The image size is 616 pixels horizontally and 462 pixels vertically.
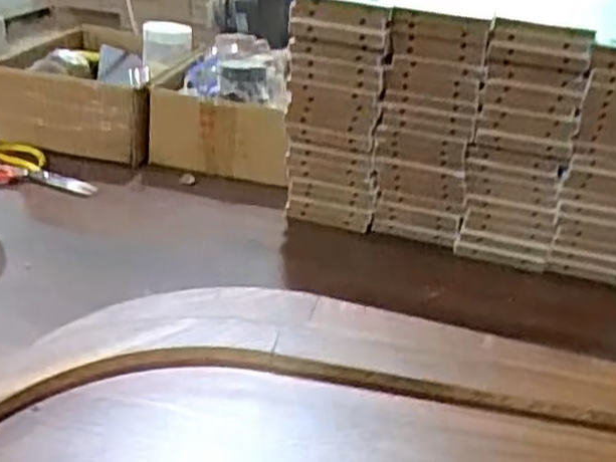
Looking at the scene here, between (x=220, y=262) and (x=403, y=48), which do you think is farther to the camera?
(x=220, y=262)

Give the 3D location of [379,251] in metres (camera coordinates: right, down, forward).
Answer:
(0.091, 0.026, 0.969)

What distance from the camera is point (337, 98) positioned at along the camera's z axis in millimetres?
924

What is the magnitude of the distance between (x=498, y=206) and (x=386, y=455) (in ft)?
1.648

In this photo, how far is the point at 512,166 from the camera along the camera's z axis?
922 millimetres

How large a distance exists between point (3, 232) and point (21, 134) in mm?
296

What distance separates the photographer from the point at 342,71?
0.918 meters

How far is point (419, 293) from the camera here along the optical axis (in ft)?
2.866

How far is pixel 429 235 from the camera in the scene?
988mm

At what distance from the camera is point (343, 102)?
0.921 meters

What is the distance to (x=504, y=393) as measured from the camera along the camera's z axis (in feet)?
1.932

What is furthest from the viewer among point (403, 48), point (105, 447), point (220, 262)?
point (220, 262)

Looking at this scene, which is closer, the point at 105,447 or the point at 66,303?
the point at 105,447

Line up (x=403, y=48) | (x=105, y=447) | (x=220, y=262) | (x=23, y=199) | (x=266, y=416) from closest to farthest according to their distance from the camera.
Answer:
(x=105, y=447), (x=266, y=416), (x=403, y=48), (x=220, y=262), (x=23, y=199)

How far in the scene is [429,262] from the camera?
93.3cm

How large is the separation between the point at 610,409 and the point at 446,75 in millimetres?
439

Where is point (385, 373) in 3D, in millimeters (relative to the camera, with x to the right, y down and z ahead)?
(60, 111, 595)

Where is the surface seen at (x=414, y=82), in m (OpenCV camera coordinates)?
(0.126, -0.175, 0.898)

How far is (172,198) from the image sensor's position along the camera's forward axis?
3.499 ft

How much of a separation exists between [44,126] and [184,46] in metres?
0.272

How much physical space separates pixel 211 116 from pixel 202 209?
0.466 ft

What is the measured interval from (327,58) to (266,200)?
0.785ft

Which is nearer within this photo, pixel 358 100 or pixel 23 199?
pixel 358 100
